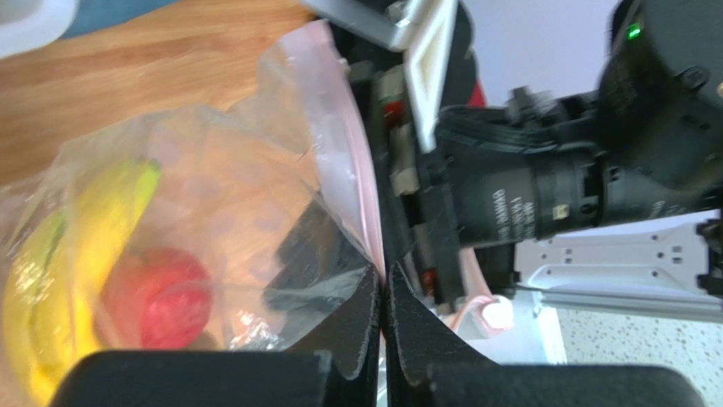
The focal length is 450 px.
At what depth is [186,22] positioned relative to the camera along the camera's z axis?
40.0cm

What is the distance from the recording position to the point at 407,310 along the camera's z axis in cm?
10.1

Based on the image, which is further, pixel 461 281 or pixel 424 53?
pixel 461 281

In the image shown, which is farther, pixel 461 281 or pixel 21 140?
pixel 21 140

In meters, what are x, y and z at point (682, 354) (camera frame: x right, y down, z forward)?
(1.629, 0.766, 2.126)

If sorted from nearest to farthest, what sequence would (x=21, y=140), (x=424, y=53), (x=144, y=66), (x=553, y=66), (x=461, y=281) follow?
(x=424, y=53)
(x=461, y=281)
(x=21, y=140)
(x=144, y=66)
(x=553, y=66)

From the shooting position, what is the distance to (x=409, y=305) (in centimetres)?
10.4

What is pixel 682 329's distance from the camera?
2.097 m

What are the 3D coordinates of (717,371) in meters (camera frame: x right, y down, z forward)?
(1.753, 0.825, 2.050)

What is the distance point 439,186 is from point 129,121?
0.293 m

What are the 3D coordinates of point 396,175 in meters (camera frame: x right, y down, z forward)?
(0.013, -0.010, 0.160)

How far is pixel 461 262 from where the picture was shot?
0.543 ft

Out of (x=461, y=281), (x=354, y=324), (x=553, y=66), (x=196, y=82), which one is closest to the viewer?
(x=354, y=324)

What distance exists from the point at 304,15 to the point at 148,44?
0.180m

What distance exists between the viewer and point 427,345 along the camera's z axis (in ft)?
0.265

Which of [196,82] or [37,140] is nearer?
[37,140]

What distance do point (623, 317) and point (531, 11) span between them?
2.097 metres

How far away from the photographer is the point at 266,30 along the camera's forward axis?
45.8cm

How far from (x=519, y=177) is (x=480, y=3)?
71.4cm

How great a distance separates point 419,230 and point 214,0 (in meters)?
0.359

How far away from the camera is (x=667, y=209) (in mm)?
165

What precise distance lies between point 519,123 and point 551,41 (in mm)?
664

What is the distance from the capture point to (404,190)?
0.161 meters
